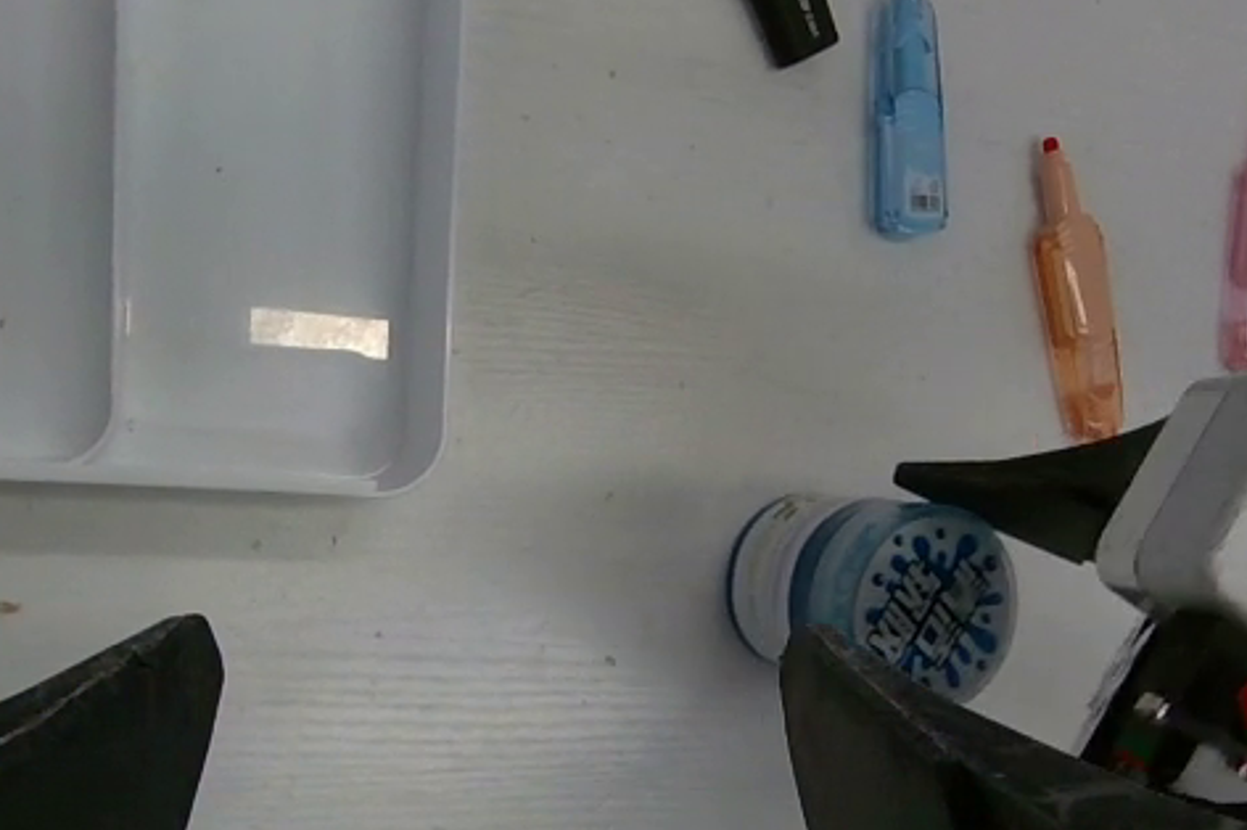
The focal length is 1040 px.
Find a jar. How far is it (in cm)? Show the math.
Position in the image: (873, 596)
Edges: (731, 557), (1015, 616)
Span in the image = √((1015 - 731)² + (616 - 557)²) = 290 px
Physical span ≈ 9.0 cm
Depth = focal length × physical span / span in the image = 1040 × 9.0 / 290 = 32.3 cm
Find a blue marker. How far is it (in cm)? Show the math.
Position in the image: (907, 72)
Edges: (873, 112), (944, 112)
Span in the image = 944 - 873 = 71 px
Physical span ≈ 2.6 cm
Depth = focal length × physical span / span in the image = 1040 × 2.6 / 71 = 38.1 cm
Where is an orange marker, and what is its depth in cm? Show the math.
Position in the image: (1073, 281)
Edges: (1036, 292), (1110, 282)
Span in the image = √((1110 - 1036)² + (292 - 282)²) = 75 px
Physical span ≈ 2.9 cm
Depth = focal length × physical span / span in the image = 1040 × 2.9 / 75 = 40.2 cm
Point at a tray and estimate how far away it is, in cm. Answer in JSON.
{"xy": [104, 146], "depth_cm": 28.7}
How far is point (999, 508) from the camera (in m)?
0.294
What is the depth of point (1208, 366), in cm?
43.0
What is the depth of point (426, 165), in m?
0.313
